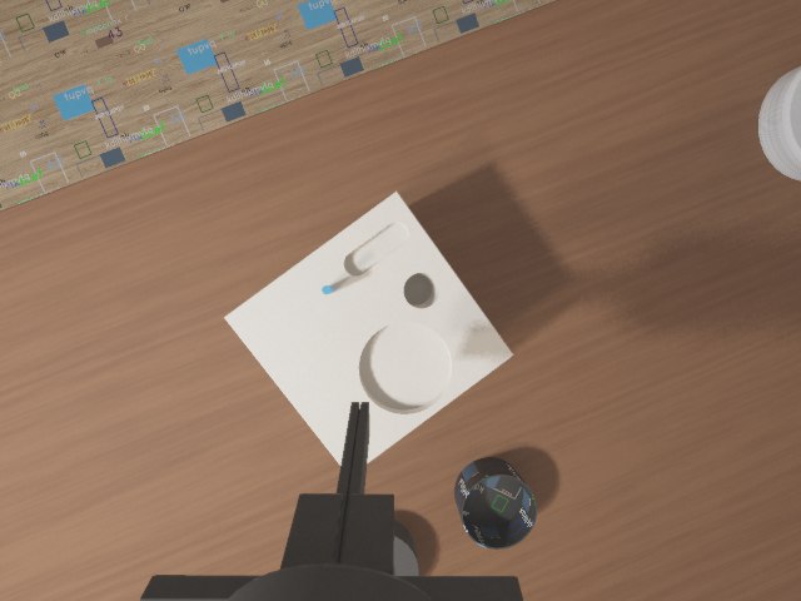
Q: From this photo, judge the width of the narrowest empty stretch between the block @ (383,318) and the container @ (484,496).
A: 7.7 cm
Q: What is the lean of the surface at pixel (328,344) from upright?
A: 90 degrees
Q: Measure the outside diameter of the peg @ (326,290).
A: 0.5 cm
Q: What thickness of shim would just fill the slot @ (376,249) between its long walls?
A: 1.4 cm
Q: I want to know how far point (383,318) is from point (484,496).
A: 18.0 cm
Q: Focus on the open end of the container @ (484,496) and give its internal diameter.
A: 5.4 cm
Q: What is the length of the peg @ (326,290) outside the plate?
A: 1.9 cm
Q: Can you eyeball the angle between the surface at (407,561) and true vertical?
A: 89 degrees
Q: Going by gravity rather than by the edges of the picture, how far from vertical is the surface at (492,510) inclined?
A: 90 degrees
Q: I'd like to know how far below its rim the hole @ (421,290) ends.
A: 2.9 cm
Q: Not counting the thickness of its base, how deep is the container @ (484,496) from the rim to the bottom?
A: 2.2 cm
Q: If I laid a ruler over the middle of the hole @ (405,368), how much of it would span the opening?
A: 5.4 cm
